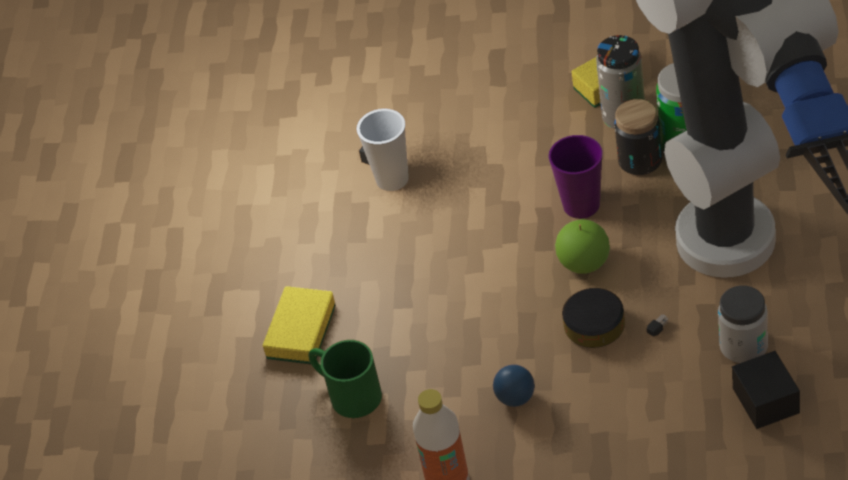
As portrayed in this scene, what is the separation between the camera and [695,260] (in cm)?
291.4

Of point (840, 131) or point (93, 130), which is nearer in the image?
point (840, 131)

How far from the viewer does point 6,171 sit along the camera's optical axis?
3.26 m

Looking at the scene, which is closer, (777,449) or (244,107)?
(777,449)

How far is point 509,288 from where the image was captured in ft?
9.71

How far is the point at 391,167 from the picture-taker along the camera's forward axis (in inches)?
120.97

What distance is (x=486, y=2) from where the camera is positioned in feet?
11.04

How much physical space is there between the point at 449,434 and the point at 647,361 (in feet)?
1.13

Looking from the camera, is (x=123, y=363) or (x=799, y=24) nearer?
(x=799, y=24)

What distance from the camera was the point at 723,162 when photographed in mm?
2774

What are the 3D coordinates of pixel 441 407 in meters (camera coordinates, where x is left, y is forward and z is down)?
(-0.022, 2.625, 0.211)

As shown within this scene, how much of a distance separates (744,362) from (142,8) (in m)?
1.27

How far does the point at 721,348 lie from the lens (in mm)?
2820

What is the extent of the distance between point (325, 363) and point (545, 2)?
0.82 m

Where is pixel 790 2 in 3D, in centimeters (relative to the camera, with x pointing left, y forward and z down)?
(-46.3, 263.6, -30.0)

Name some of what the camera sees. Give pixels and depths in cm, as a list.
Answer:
- bottle [439, 439]: 264.1 cm
- ball [513, 385]: 277.9 cm

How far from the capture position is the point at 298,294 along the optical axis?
2.96m

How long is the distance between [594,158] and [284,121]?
1.733 ft
